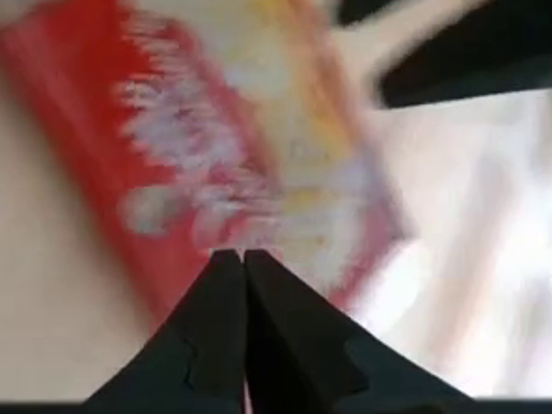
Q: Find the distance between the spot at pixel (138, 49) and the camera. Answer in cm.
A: 14.4
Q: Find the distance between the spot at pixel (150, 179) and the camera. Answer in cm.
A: 14.5
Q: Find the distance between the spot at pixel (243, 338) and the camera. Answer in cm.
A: 7.4
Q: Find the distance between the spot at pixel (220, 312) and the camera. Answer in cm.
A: 8.0
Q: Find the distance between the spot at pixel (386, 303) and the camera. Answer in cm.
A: 24.3
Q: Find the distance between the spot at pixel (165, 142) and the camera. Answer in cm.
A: 14.8
